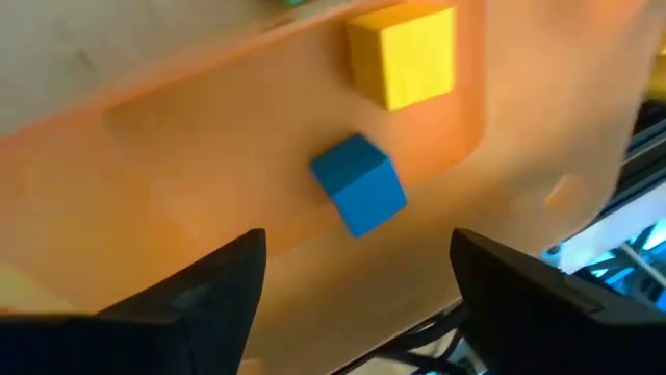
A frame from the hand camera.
the blue cube at pixel (x=358, y=186) distance to camera (centimeters): 14.1
distance from camera to the yellow cube at pixel (x=404, y=54) (centimeters): 11.5
measured depth of the orange bin at pixel (x=208, y=135) (centimeters): 13.7
the blue cube at pixel (x=358, y=186) width (centimeters): 3.0
